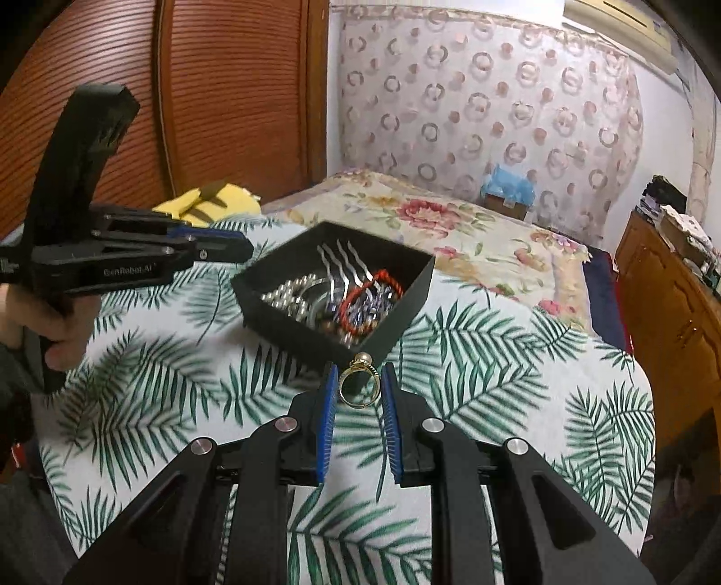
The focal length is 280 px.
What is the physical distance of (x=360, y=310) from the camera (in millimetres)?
226

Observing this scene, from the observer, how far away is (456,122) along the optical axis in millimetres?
1553

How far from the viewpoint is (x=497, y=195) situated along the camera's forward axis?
62.99 inches

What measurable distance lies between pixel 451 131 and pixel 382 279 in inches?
75.47

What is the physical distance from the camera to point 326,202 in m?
1.086

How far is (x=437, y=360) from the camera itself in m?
0.222

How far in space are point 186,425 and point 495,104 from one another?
2127mm

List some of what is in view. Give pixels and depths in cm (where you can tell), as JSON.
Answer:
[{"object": "pearl", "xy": [358, 387], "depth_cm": 19.4}, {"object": "red cord bracelet", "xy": [361, 293]}, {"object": "yellow plush toy", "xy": [216, 198], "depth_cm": 65.1}, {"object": "black open box", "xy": [316, 333], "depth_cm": 17.3}]

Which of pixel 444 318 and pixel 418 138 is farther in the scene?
pixel 418 138

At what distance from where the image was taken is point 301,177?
129.1 centimetres

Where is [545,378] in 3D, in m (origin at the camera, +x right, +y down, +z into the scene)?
(0.167, 0.067, 0.202)

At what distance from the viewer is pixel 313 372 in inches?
8.43

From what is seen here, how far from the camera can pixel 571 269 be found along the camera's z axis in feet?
2.835

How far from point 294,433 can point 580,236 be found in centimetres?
219.0

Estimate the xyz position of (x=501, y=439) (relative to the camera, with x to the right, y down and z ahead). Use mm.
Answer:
(104, 99, 166)

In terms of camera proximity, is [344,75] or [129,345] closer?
[129,345]

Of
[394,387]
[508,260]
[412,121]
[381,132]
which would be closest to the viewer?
[394,387]

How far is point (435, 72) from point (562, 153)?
3.377ft
